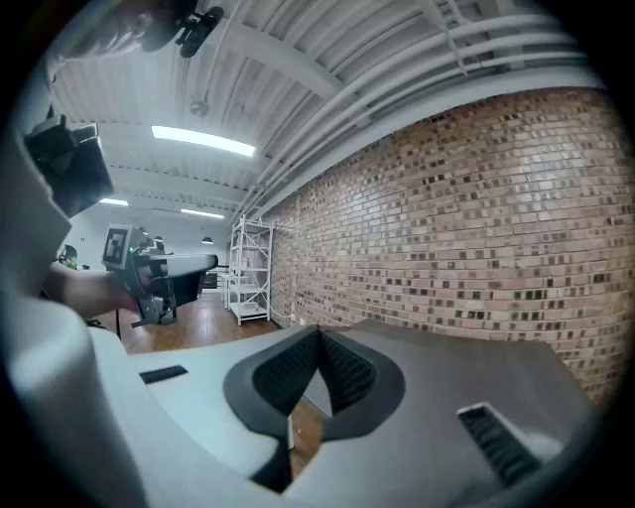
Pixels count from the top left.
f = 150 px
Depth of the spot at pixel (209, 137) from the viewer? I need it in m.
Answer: 1.131 meters
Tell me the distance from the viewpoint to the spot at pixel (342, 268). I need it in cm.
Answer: 148.7 centimeters
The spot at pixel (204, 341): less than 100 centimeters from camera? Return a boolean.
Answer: false
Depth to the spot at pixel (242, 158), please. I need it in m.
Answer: 2.133 meters
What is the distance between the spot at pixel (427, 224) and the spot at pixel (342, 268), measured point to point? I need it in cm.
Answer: 86.0 centimeters
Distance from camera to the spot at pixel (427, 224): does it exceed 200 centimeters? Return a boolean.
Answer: false
